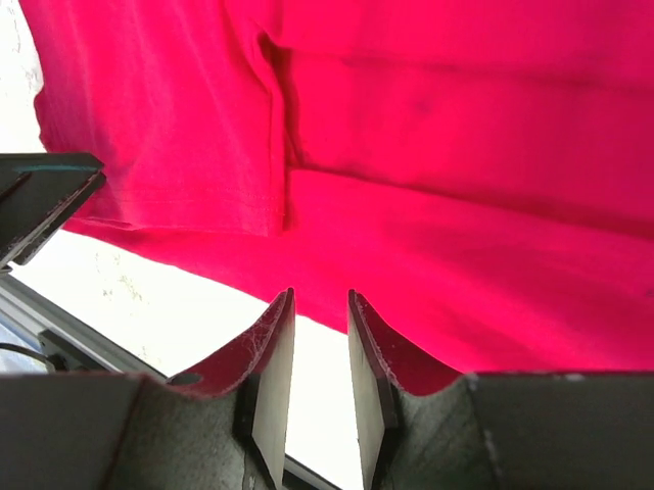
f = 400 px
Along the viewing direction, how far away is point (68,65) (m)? Roughly 0.245 m from the viewpoint.
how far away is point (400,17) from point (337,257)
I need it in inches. The distance is about 4.1 in.
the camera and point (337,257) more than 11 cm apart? Yes.
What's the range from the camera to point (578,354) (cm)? Somewhere near 15.3 cm.
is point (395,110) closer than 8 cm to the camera No.
